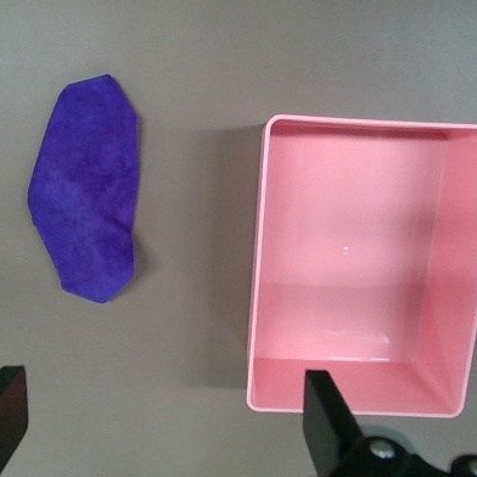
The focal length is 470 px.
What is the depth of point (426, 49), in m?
0.533
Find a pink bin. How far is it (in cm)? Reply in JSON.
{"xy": [377, 211], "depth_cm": 56.8}
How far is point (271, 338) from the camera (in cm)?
60.3
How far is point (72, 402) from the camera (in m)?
0.628
